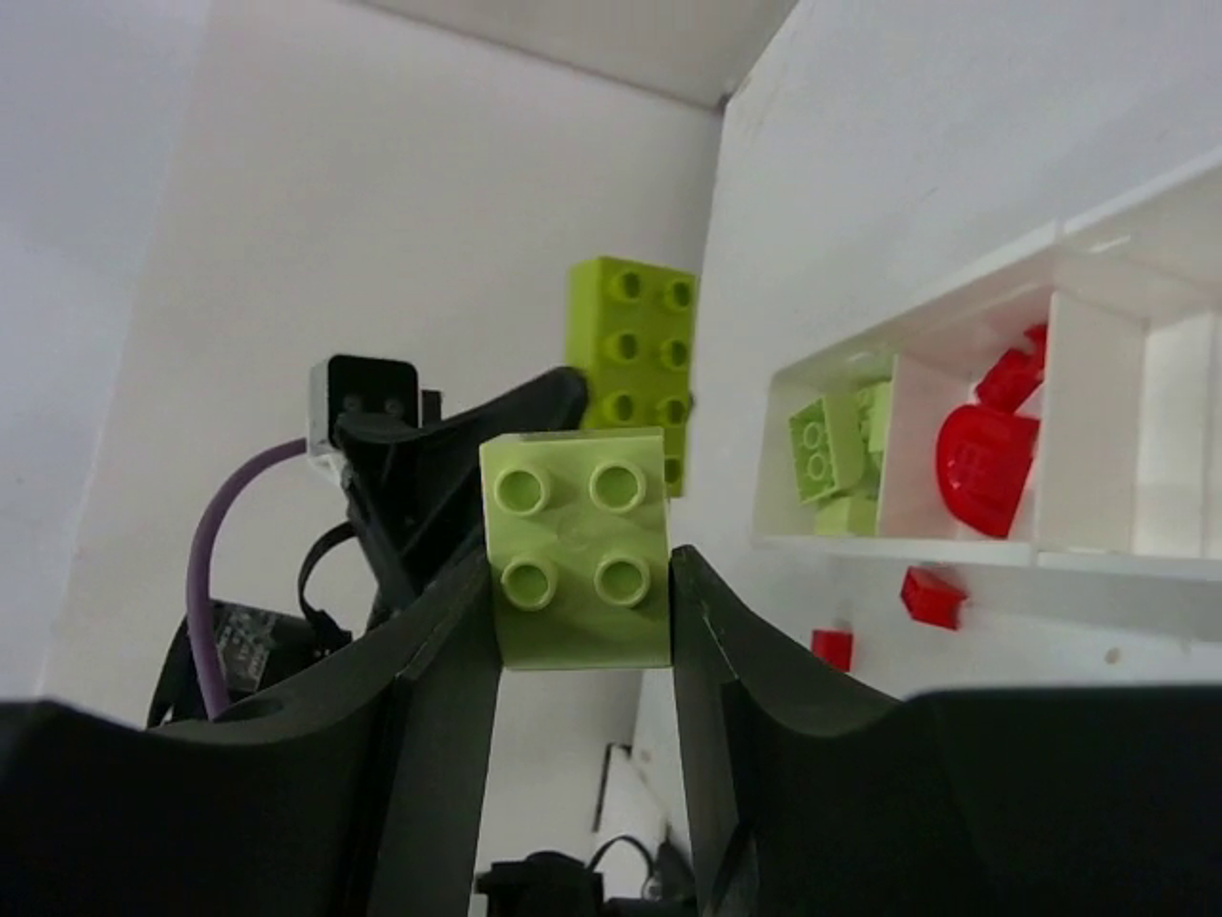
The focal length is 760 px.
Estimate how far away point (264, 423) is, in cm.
73.3
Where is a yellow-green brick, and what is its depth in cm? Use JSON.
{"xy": [631, 339], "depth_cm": 20.2}
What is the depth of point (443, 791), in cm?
9.1
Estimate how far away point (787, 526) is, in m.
0.386
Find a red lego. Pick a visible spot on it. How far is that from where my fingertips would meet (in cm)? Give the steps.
Where the fingertips would meet: pixel (588, 561), depth ≈ 14.9 cm
Red lego: pixel (930, 600), depth ≈ 31.0 cm
Forward = object depth - fingertip depth = 31.0 - 14.9 = 16.1 cm
Right of the fingertips ≈ 13.6 cm
Down from the fingertips ≈ 3.7 cm
Distance = √(forward² + right² + down²) = √(16.1² + 13.6² + 3.7²) = 21.4 cm
